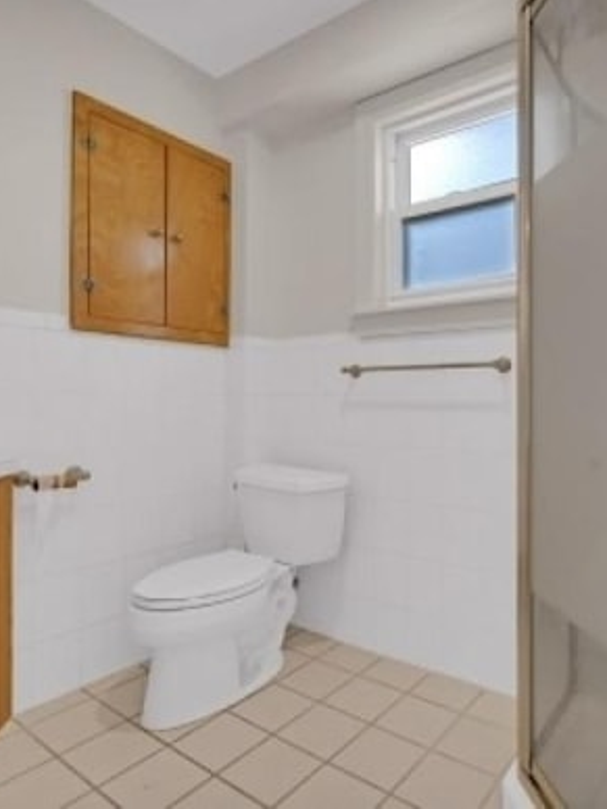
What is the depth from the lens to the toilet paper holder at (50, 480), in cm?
154.6
